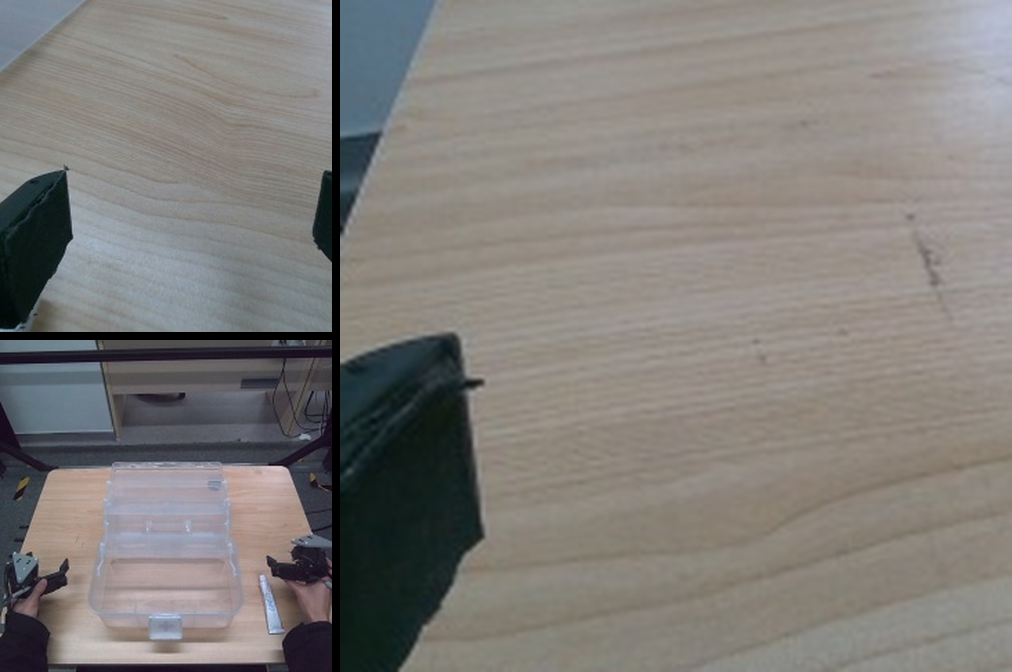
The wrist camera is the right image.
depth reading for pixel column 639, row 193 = 28.3 centimeters
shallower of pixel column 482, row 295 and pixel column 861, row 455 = pixel column 861, row 455
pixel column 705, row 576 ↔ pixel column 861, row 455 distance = 4.5 centimeters
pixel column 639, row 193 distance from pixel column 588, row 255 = 3.5 centimeters
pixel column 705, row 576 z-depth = 17.2 centimeters
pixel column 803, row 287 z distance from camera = 23.5 centimeters
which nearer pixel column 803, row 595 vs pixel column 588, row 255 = pixel column 803, row 595
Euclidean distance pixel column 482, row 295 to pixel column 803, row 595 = 13.6 centimeters
